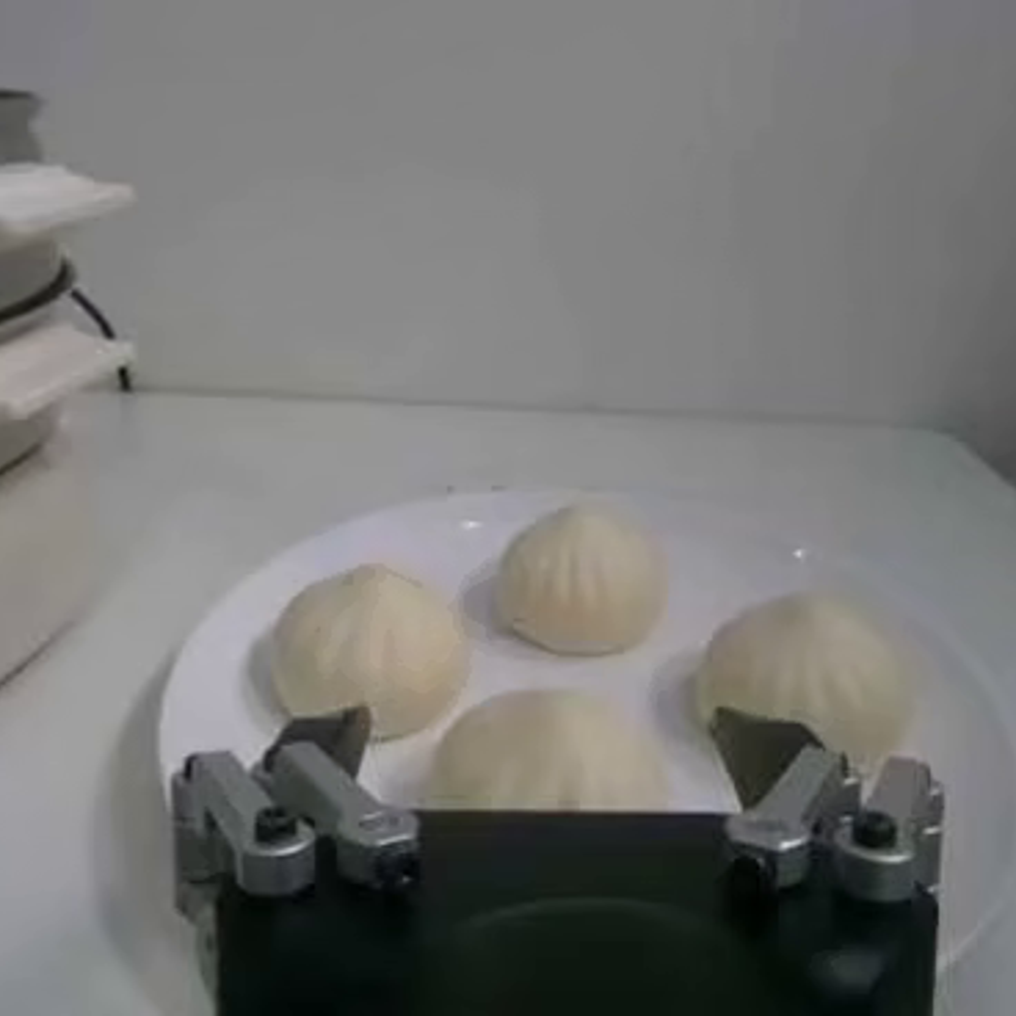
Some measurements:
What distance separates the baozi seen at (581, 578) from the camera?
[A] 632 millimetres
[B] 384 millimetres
[B] 384 millimetres
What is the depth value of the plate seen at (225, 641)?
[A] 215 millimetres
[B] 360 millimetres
[B] 360 millimetres
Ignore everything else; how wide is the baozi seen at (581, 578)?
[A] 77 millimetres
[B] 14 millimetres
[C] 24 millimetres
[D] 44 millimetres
[A] 77 millimetres
